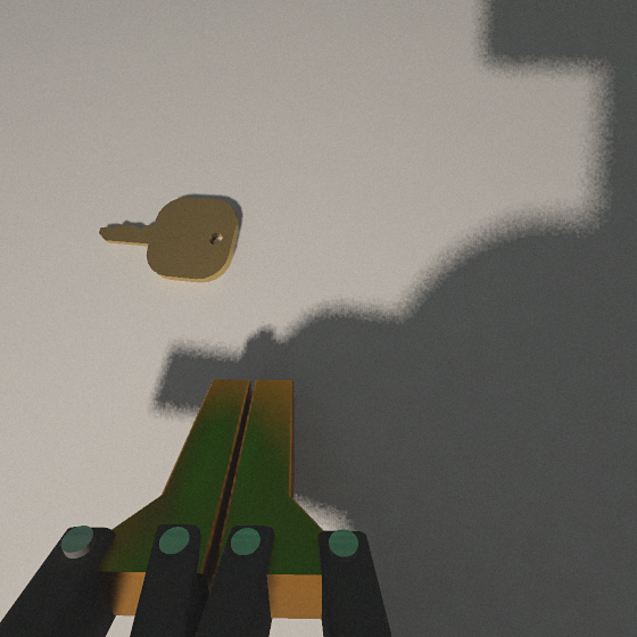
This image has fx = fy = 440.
From the lens, point (83, 138) is about 15.6 centimetres away.
From the lens, the key at (184, 239) is about 13.4 centimetres away.
From the lens, point (200, 174) is about 14.3 centimetres away.
From the lens, point (465, 81) is about 13.8 centimetres away.
